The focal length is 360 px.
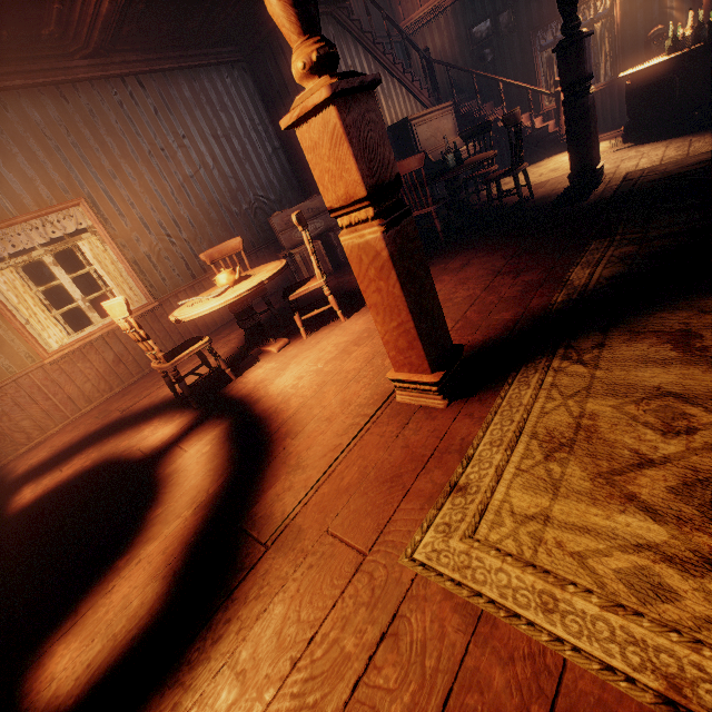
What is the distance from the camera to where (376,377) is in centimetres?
262

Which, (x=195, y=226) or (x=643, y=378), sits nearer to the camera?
(x=643, y=378)

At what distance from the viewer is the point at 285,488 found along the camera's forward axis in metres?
2.00

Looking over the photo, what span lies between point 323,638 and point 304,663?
0.09 m

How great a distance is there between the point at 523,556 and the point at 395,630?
50cm

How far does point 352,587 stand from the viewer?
54.4 inches

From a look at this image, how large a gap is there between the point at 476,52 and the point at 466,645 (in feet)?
37.9

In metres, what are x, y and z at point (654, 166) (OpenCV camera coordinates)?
(3.61, -2.29, 4.30)

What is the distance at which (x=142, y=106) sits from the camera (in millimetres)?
5359

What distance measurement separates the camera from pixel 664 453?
1.33 meters

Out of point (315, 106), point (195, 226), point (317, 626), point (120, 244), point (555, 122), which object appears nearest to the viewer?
point (317, 626)

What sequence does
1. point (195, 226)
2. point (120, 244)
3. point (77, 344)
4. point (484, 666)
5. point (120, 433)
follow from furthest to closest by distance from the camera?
point (195, 226) → point (120, 244) → point (77, 344) → point (120, 433) → point (484, 666)

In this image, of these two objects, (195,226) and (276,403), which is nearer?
(276,403)

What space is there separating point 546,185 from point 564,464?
5.78 metres

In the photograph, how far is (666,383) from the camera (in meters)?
1.58

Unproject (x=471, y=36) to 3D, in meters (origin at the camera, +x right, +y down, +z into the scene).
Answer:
(2.76, -7.68, 8.55)

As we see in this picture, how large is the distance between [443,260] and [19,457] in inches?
228

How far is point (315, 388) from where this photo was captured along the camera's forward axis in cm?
290

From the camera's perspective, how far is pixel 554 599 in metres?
1.08

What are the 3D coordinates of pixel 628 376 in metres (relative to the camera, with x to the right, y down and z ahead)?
(1.29, 0.10, 1.69)

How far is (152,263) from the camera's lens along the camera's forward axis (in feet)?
18.1

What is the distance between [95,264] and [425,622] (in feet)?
19.1

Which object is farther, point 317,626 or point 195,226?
point 195,226
